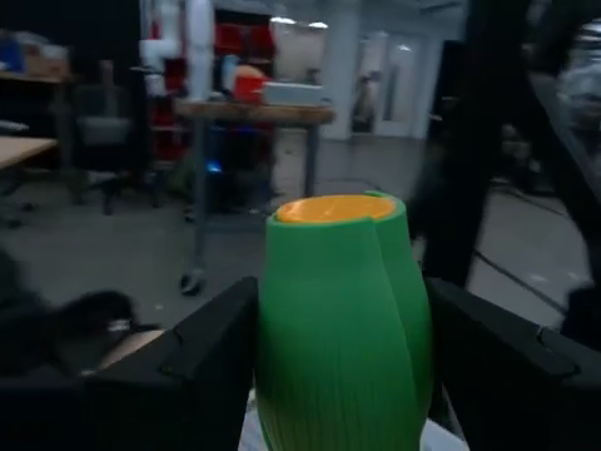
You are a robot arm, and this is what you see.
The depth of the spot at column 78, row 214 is 10.3 ft.
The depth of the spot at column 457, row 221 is 1.0 ft.
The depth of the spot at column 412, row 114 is 18.0 ft.
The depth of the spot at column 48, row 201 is 11.1 ft.
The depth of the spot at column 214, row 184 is 9.8 ft.
